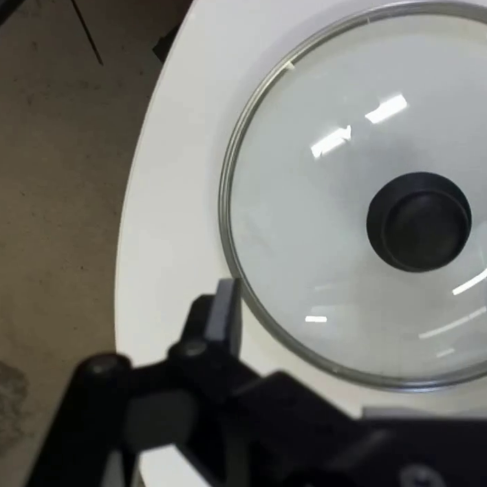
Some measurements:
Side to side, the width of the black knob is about 2 in.
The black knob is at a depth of 11 in.
